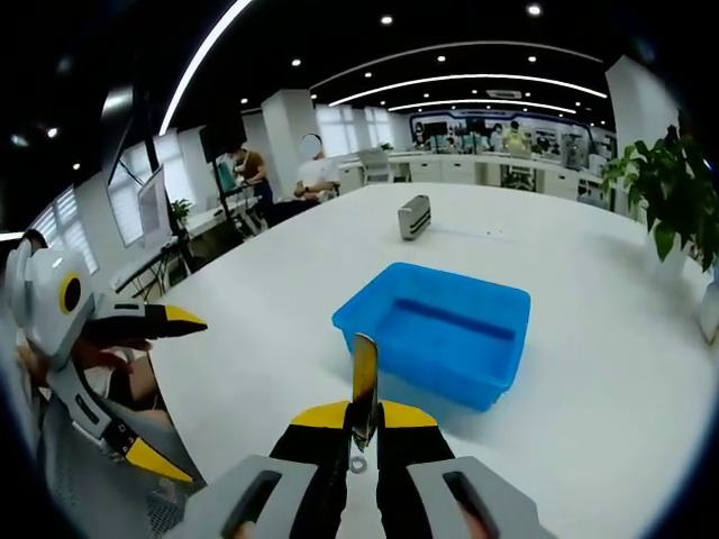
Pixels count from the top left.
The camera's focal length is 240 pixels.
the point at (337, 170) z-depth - 7.2 feet.
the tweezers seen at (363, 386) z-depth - 0.3 feet.
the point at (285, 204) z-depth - 7.1 feet.
